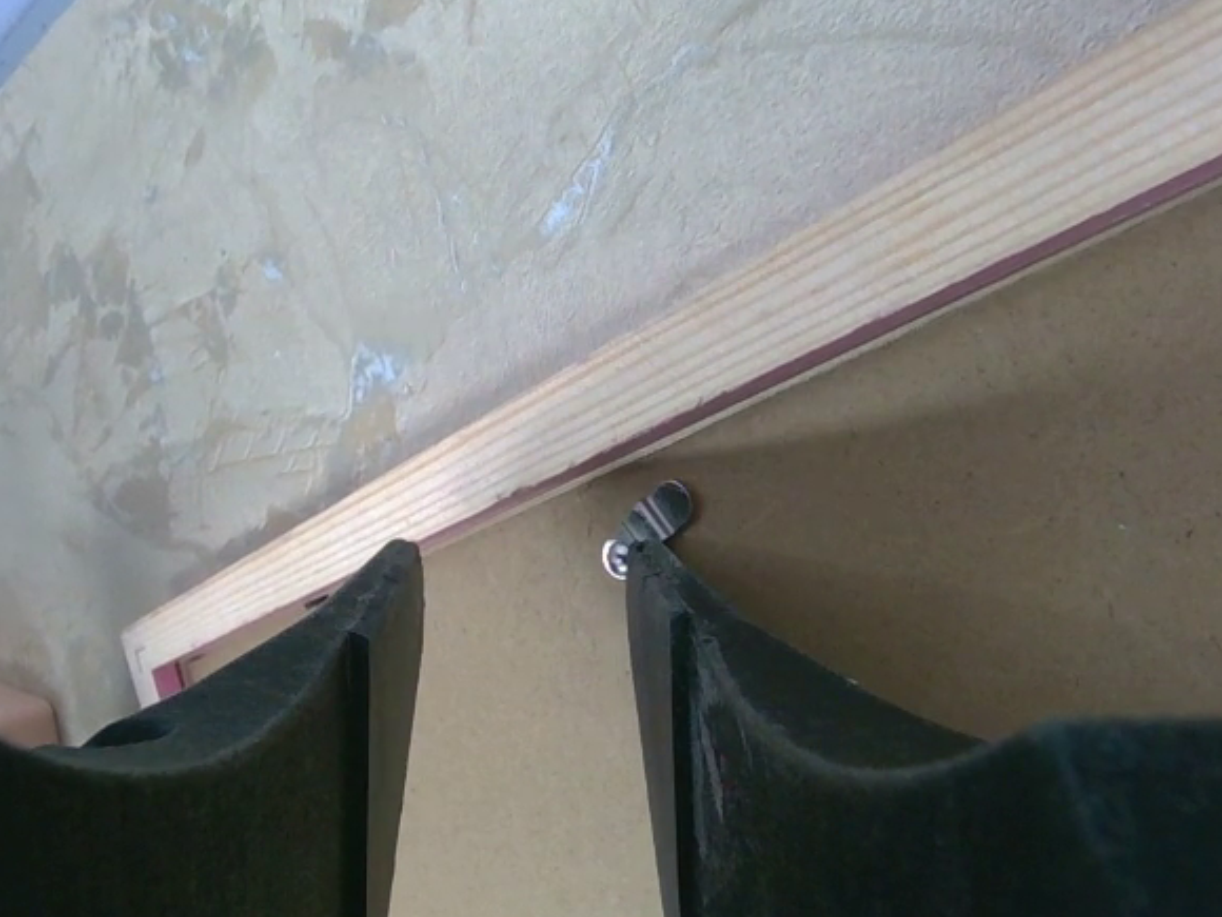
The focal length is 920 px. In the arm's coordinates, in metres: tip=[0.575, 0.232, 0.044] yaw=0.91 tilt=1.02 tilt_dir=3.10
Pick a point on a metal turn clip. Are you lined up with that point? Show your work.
Metal turn clip: pixel (658, 511)
Where the gripper would land, going straight down: (607, 540)
Gap right in the image ≈ 0.012 m
Gap up in the image ≈ 0.008 m
Image right, in the arm's axes = (cos(yaw), sin(yaw)) = (cos(0.91), sin(0.91)) = (0.614, 0.790)
Image up, in the arm's axes = (-sin(yaw), cos(yaw)) = (-0.790, 0.614)
Move = gap right × image right + gap up × image up = 0.012 × (0.614, 0.790) + 0.008 × (-0.790, 0.614) = (0.001, 0.014) m
New position = tip + move = (0.575, 0.232) + (0.001, 0.014) = (0.576, 0.246) m
Length of the move = √(0.001² + 0.014²) = 0.014 m
Lined up (within 0.02 m)? 0.014 < 0.02, so yes
